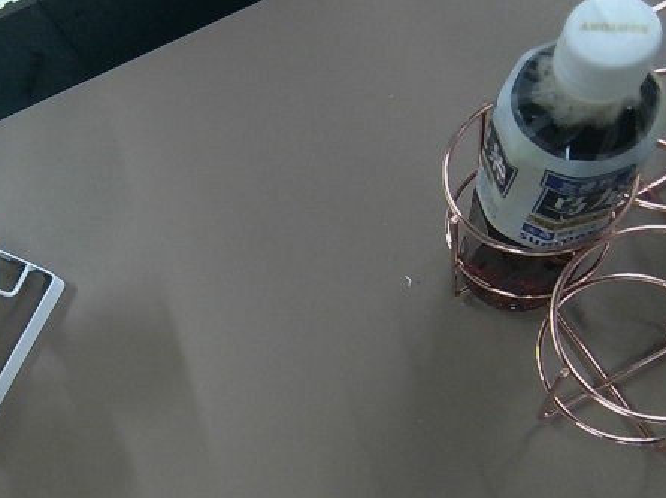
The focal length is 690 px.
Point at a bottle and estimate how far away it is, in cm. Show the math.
Position in the image: (578, 115)
Endpoints: (492, 112), (631, 187)
Span in the image = sqrt((631 - 492)**2 + (187 - 112)**2) = 158 px
Actual span ~ 6.1 cm
Depth = focal length * actual span / span in the image = 690 * 6.1 / 158 = 26.6 cm
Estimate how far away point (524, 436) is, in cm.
39.6
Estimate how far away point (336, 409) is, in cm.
42.8
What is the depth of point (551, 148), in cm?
25.2
